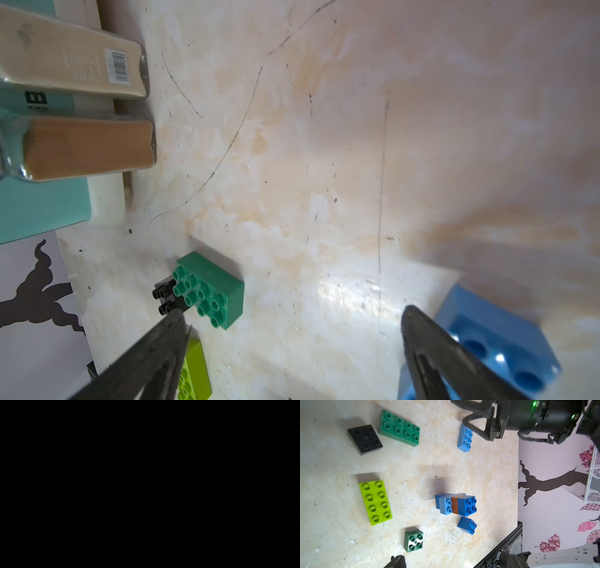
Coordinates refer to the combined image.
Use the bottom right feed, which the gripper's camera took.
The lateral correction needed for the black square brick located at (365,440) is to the left.
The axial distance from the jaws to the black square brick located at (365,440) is 12.2 cm.
